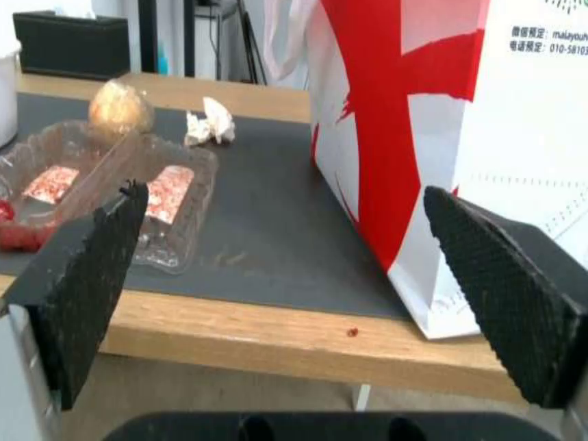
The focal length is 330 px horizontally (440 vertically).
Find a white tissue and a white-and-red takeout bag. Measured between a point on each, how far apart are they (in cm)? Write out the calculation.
White tissue: pixel (217, 127), depth ≈ 49.4 cm
White-and-red takeout bag: pixel (448, 53), depth ≈ 19.7 cm
Gap in the image plane ≈ 17.6 cm
Depth gap = 49.4 − 19.7 = 29.7 cm
Distance = √(gap in the image plane² + depth gap²) = √(17.6² + 29.7²) = 34.5 cm
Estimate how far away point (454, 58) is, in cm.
19.3
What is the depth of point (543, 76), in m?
0.19
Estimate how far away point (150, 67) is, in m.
0.99
